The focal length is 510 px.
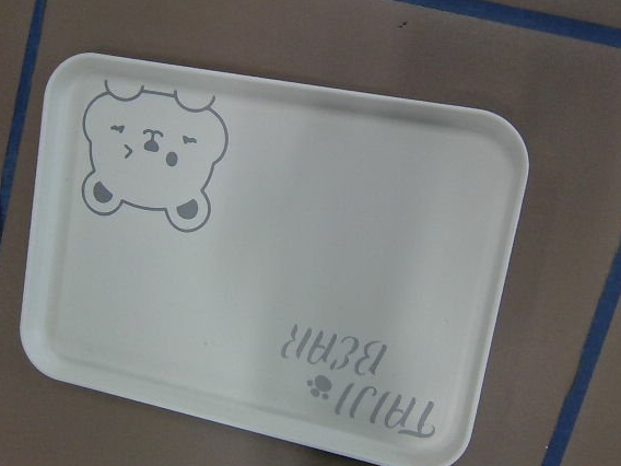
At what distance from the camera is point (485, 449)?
311mm

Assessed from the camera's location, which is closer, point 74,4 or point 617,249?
point 617,249

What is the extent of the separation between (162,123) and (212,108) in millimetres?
36

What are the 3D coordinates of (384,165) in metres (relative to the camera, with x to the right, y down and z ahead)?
(0.045, -0.041, 0.307)

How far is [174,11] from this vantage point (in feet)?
1.069

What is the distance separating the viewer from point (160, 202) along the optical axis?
0.338m

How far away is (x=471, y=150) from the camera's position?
295mm

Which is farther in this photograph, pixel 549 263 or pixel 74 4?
pixel 74 4

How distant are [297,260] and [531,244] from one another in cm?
14.2

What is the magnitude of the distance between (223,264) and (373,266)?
0.098m

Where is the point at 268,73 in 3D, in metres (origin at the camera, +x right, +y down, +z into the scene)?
(-0.026, -0.100, 0.317)

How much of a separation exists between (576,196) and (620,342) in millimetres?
89

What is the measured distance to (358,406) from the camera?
32.3cm

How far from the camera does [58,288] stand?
0.357 meters

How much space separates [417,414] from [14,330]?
29.0cm

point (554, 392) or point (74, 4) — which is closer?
point (554, 392)

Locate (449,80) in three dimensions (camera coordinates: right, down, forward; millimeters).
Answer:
(82, -90, 296)

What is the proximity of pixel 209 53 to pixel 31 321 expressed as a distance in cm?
22.4

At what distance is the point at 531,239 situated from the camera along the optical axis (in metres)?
0.295

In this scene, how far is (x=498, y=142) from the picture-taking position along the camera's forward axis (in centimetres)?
29.0

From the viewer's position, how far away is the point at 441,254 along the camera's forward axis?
1.000ft
